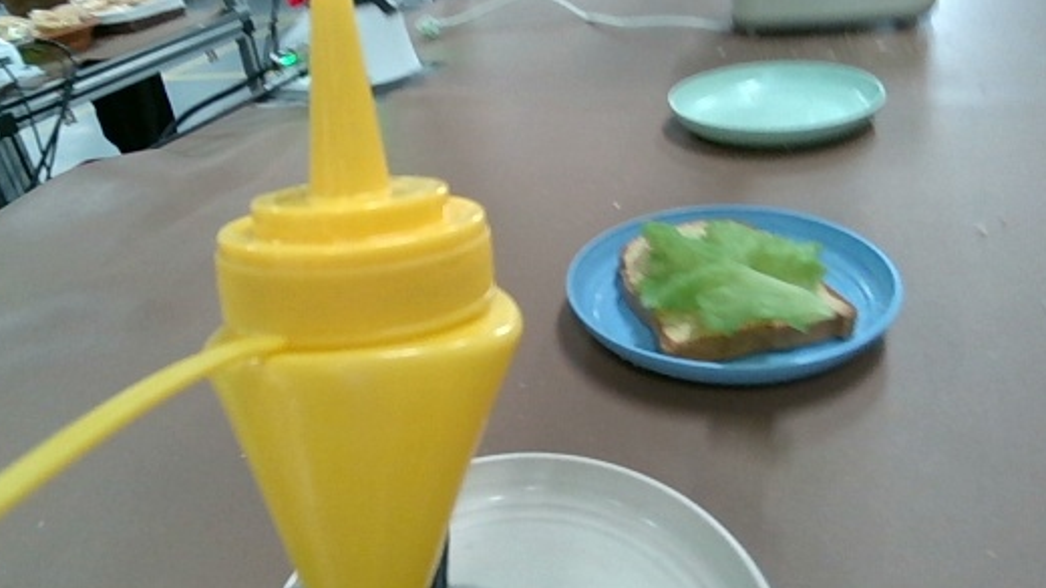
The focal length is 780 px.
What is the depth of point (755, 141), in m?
0.658
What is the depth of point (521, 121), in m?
0.809
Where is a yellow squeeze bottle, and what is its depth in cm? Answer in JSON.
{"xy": [361, 268], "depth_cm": 9.0}
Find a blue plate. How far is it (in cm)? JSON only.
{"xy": [861, 270], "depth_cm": 45.8}
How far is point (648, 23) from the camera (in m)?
1.038
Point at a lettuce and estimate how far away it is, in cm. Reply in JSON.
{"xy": [735, 274], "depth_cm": 43.9}
